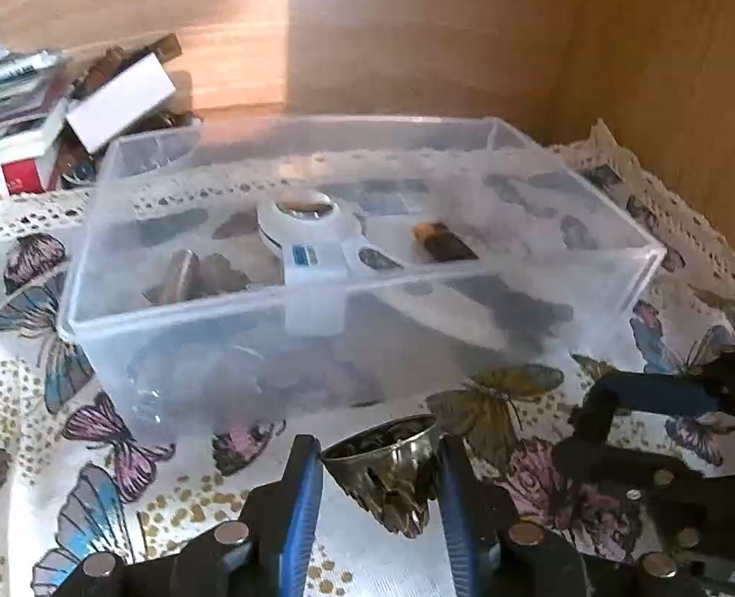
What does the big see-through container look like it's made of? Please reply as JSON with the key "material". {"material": "plastic"}
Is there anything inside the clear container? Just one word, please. Yes
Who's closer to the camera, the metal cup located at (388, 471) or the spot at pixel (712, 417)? the metal cup located at (388, 471)
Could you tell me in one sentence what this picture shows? A dark gripper holds a shiny, cone-shaped metallic object in front of a clear container with a few small items in it, on a cloth printed with butterflies.
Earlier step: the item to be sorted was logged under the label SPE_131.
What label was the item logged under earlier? The item was logged under the label SPE_131.
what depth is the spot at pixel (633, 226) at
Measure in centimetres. 19.9 cm
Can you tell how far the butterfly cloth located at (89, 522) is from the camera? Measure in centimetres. 12.8 cm
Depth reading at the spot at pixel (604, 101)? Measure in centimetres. 40.6 cm
